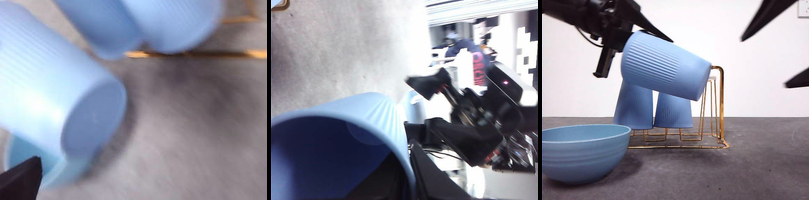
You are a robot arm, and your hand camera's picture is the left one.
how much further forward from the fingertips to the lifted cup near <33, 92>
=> approximately 7.3 cm
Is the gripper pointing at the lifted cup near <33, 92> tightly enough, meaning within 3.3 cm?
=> no
